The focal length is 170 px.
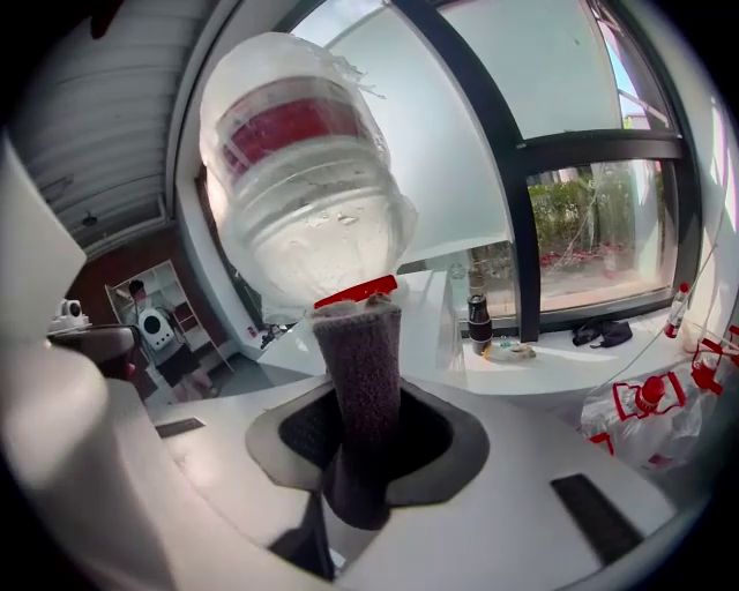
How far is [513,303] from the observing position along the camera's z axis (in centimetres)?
66.0

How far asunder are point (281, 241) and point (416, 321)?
176 mm

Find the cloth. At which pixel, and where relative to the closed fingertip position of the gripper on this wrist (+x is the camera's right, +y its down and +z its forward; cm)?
[359, 382], offset (0.2, -1.5, -3.8)

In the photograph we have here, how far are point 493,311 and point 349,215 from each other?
835 millimetres

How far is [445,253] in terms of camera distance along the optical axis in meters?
0.694

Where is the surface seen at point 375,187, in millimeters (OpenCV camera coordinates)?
(6, -119, 180)

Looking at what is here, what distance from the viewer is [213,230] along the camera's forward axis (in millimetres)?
1697

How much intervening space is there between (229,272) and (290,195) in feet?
8.019

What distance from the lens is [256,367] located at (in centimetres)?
198.5

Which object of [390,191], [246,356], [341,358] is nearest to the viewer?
[341,358]

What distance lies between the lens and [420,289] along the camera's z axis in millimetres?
284

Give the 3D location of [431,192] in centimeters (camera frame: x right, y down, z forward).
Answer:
(23.4, -39.0, 60.5)

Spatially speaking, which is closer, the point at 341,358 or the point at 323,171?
the point at 341,358

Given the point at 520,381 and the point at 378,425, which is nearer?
the point at 378,425

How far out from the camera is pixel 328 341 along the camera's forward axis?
0.225ft

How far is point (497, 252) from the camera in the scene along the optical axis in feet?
2.008

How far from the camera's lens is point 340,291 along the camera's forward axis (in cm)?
20.7
